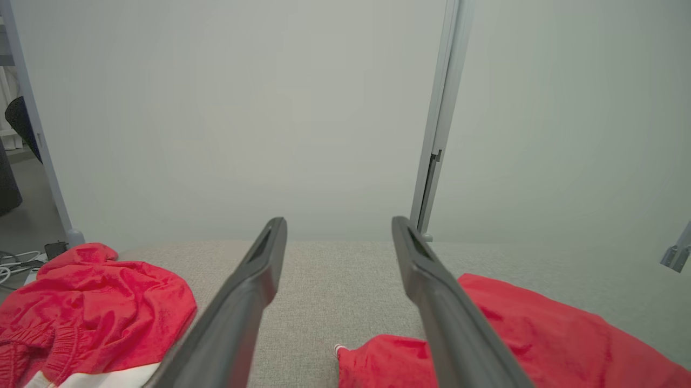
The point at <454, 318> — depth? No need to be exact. 6 cm
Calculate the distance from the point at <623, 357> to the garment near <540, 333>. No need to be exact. 8 cm
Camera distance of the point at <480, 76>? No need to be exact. 67 cm
